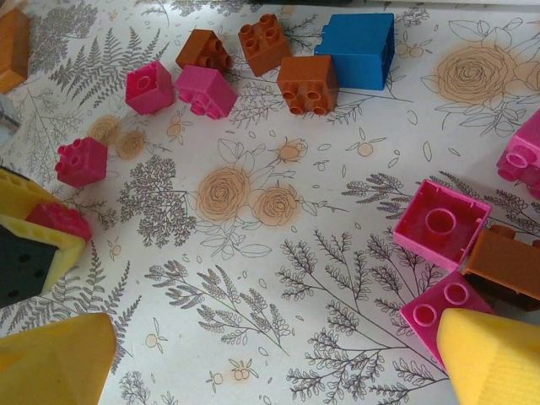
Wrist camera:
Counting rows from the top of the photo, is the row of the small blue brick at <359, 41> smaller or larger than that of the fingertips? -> smaller
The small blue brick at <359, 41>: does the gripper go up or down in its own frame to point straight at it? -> up
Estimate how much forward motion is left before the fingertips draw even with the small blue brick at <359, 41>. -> 14.5 cm
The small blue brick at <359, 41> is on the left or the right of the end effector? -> right
